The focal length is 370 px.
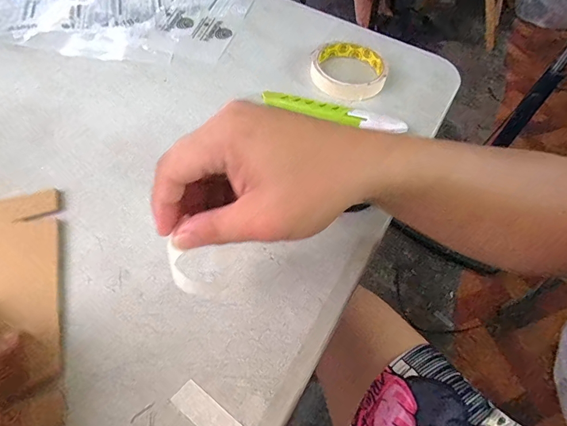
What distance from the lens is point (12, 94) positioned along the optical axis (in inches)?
15.48

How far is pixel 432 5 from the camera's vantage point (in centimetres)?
222.1

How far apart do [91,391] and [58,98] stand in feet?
1.01

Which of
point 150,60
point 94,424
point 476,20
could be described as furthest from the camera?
point 476,20

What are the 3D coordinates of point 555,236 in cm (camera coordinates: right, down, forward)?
(19.5, 1.7, 26.1)

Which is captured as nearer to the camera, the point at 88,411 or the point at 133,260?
the point at 88,411

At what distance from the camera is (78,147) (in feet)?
1.19

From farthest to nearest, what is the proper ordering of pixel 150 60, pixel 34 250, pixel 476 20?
pixel 476 20 > pixel 150 60 > pixel 34 250

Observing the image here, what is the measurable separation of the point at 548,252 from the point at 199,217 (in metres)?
0.25

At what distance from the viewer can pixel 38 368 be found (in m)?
0.25

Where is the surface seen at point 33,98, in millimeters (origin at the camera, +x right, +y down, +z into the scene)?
(-268, -123, 392)

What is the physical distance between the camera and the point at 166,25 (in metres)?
0.48

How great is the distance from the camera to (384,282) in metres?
1.16

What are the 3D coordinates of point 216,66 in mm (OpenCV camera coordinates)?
(-82, -180, 449)

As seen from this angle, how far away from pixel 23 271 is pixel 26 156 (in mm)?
126

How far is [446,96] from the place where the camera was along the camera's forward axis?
444 millimetres

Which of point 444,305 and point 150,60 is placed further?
point 444,305

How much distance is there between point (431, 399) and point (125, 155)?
43.4 cm

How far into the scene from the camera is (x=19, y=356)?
0.25 m

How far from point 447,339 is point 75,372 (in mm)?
1068

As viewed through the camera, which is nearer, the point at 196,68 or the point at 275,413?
the point at 275,413

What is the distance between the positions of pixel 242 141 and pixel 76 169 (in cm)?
24.3

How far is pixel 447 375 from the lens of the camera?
458 mm
